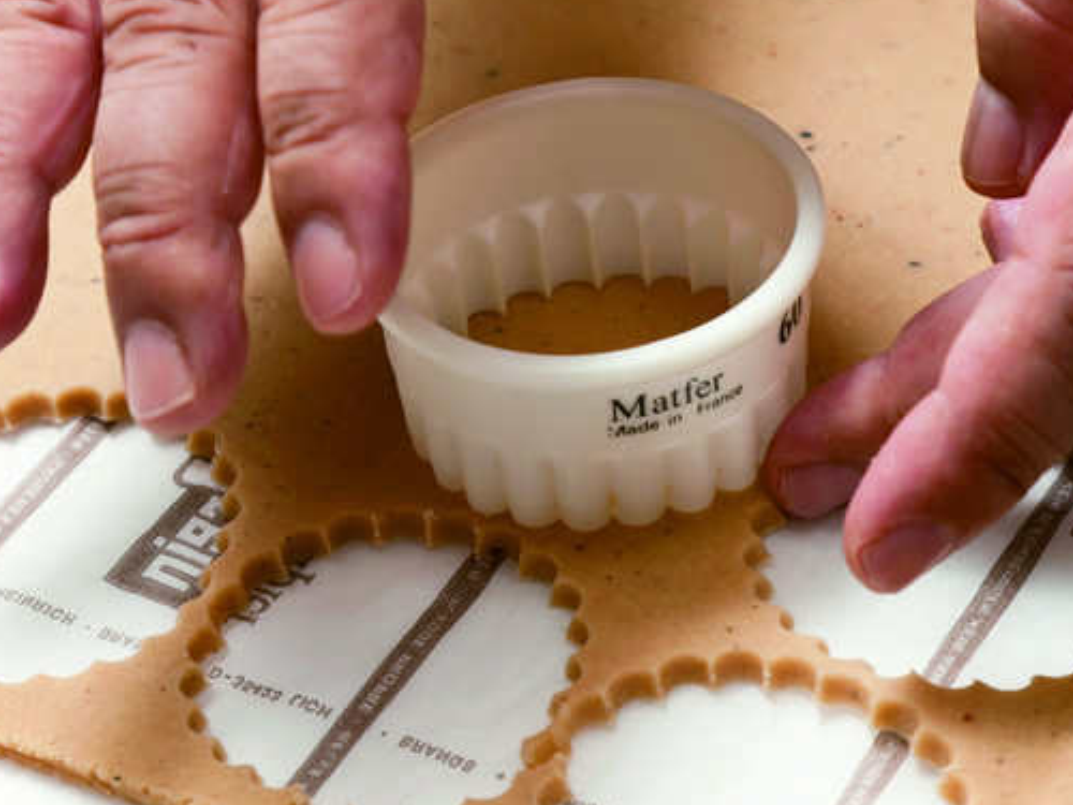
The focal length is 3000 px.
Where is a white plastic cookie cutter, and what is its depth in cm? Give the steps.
Position in the image: (597, 230)
Edges: (511, 514), (692, 89)
Size in pixels = √((692 - 511)² + (514 - 89)²) = 462 px
True size ≈ 7.2 cm
Distance = focal length × true size / size in pixels = 3000 × 7.2 / 462 = 46.8 cm
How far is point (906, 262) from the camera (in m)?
0.493
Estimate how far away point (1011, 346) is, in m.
0.407
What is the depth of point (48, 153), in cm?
44.3
